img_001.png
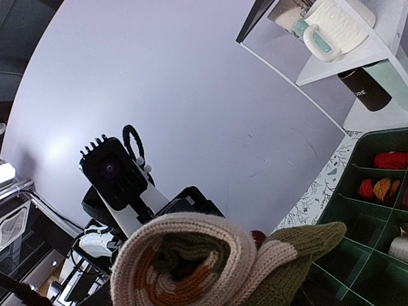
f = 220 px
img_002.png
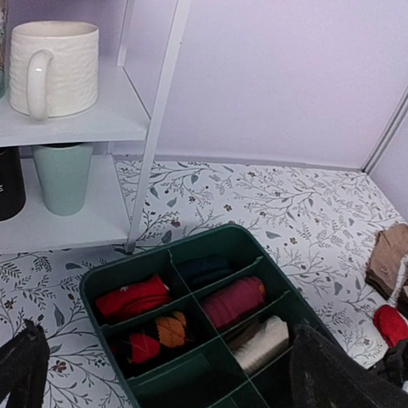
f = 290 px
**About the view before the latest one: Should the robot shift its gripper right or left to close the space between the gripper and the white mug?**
right

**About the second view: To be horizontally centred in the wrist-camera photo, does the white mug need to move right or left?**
right

